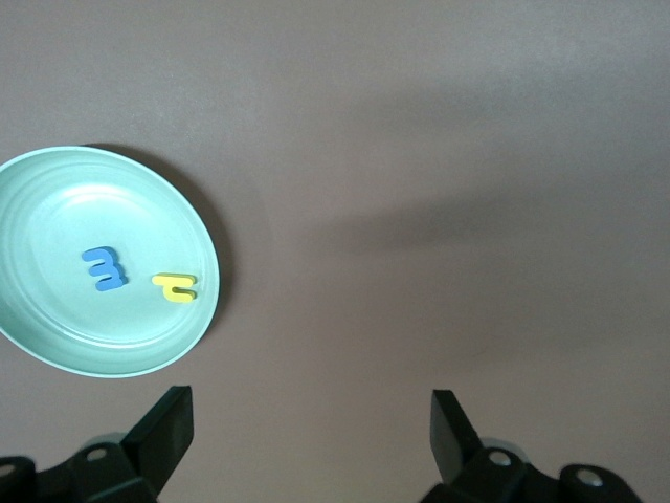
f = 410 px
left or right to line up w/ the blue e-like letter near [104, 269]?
left
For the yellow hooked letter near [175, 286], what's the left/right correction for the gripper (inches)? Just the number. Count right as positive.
-5
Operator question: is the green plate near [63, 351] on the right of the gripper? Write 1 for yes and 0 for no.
0
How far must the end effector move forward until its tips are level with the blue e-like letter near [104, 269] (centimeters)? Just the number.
18
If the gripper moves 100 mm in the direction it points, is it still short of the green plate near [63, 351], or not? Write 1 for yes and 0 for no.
1
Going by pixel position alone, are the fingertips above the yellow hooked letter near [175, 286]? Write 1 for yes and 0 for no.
0
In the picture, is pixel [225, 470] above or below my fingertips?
below
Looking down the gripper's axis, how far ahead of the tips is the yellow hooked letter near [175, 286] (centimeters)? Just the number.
19
